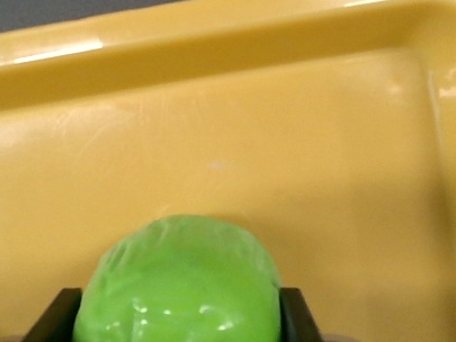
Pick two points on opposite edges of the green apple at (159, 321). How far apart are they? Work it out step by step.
Physical span ~ 6.2 cm
Edges: (76, 321), (280, 321)
Apparent span = 280 - 76 = 204 px
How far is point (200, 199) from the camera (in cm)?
17.6
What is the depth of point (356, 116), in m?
0.174
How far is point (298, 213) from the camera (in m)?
0.175
